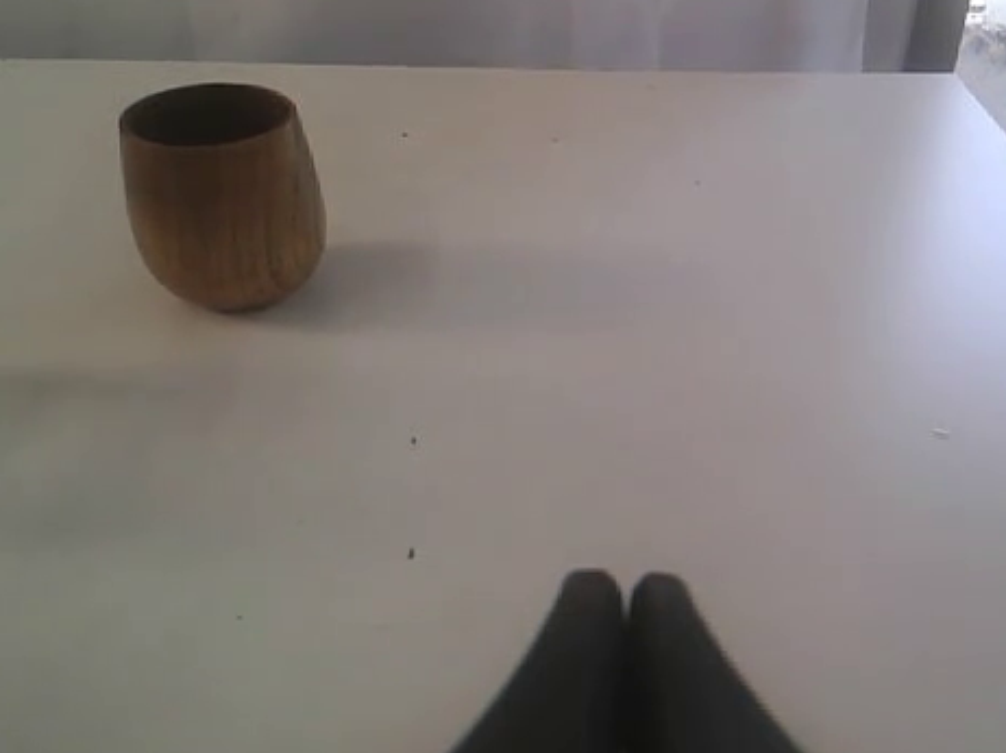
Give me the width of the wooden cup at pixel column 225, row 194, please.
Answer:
0.076 meters
